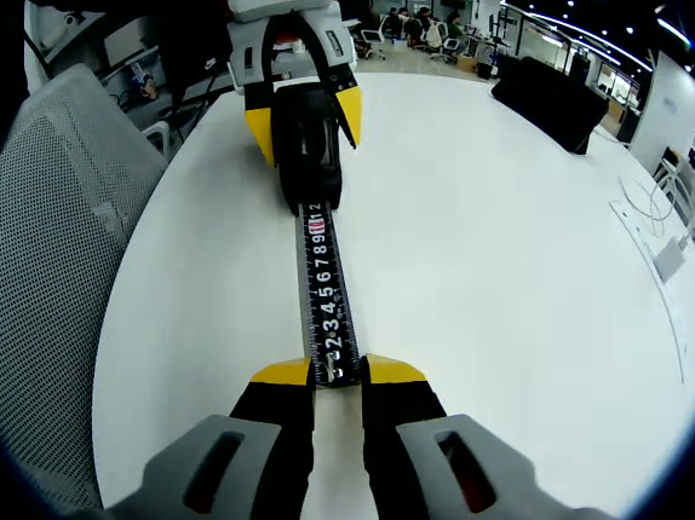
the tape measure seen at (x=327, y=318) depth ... 13.3 cm
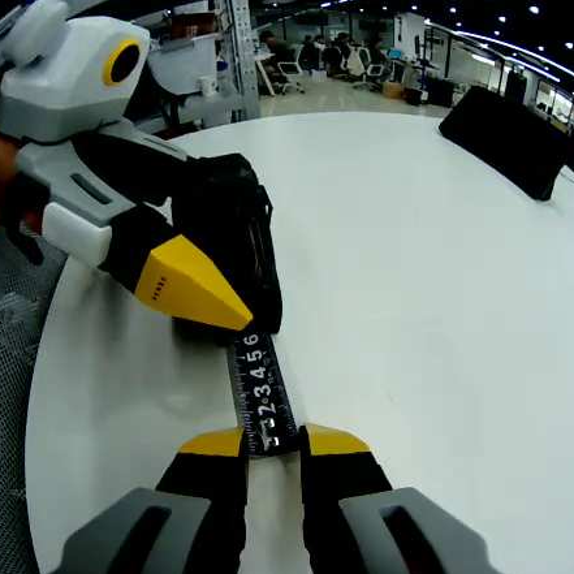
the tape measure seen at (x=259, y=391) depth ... 12.4 cm
